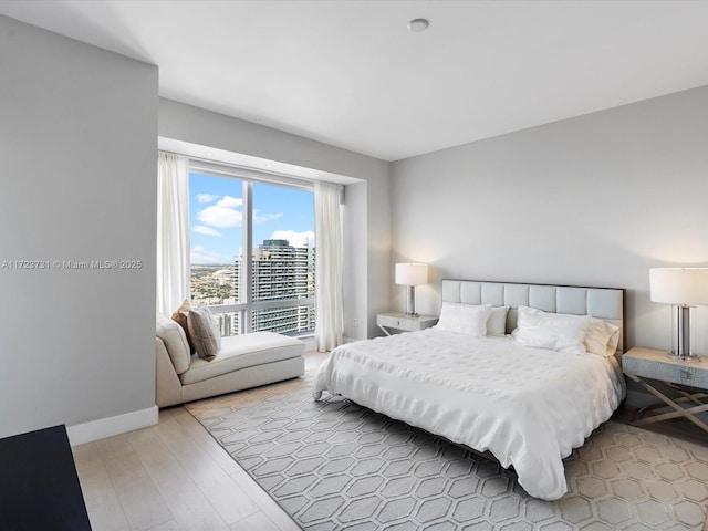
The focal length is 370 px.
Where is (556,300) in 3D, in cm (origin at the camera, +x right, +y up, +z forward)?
(210, -36, 382)

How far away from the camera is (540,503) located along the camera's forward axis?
80.3 inches

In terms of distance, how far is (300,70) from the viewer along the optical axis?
9.61 ft

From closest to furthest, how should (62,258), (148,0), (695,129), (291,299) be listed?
(148,0) < (62,258) < (695,129) < (291,299)

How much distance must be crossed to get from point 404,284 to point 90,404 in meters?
3.69

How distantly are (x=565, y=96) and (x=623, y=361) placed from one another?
7.74 ft

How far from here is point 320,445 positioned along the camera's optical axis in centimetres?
270

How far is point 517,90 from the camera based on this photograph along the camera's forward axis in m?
3.24

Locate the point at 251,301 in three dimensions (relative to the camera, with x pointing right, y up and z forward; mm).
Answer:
(-1341, -471, 4844)

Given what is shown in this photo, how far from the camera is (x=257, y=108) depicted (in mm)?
3686

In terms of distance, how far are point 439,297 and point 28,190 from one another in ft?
14.2

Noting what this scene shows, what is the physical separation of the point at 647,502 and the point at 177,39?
161 inches

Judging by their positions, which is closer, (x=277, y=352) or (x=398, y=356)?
(x=398, y=356)

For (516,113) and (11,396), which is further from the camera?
(516,113)

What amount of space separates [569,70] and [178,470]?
4.00m

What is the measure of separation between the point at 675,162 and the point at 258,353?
4284 mm

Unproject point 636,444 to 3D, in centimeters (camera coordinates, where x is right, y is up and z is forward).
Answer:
(209, -132, 273)

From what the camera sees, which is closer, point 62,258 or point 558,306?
point 62,258

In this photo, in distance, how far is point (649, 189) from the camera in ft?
11.1

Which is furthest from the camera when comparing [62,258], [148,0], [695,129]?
[695,129]

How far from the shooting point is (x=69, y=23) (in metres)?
2.42

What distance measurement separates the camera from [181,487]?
2.15m

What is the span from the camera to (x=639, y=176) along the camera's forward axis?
3445 millimetres
